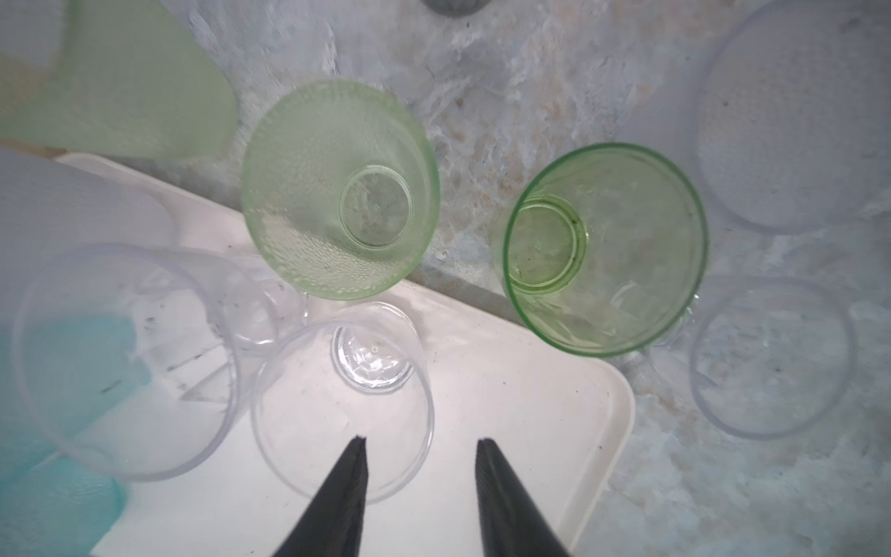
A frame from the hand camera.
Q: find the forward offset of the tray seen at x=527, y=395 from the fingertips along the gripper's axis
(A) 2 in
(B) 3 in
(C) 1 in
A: (B) 3 in
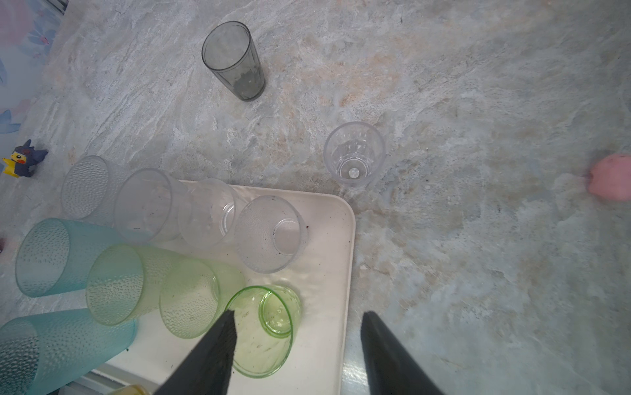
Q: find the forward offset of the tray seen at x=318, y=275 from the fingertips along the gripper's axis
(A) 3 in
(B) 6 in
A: (B) 6 in
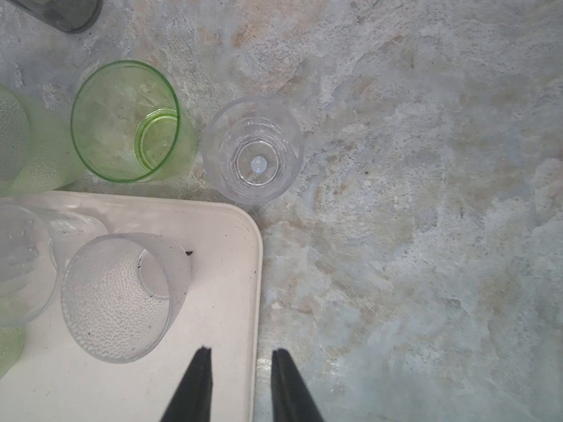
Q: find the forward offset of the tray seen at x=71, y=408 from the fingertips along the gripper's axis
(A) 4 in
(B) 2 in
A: (A) 4 in
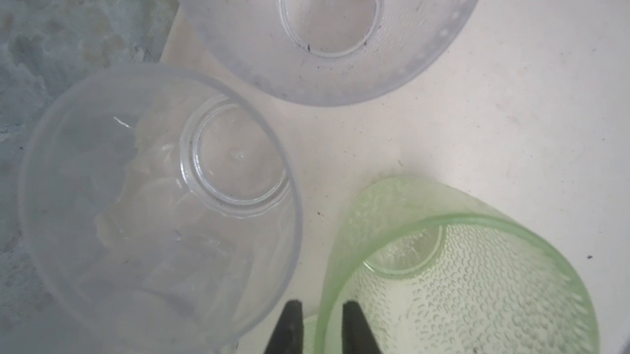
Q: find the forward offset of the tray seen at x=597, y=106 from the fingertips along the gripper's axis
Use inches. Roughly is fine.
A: 3 in
